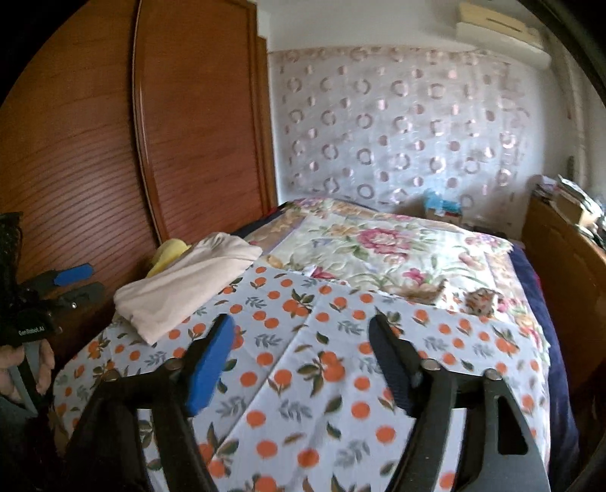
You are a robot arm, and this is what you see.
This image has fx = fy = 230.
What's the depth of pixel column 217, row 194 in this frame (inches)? Somewhere near 39.2 inches.
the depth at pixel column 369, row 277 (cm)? About 80.9 centimeters.
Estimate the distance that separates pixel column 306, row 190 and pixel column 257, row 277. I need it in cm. 190.5 centimeters or so.
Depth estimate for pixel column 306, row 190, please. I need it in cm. It's about 217.6 centimeters away.
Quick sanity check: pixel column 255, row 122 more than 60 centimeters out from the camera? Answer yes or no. Yes
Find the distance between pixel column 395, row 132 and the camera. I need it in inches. The camera is 61.6 inches from pixel column 395, row 132.
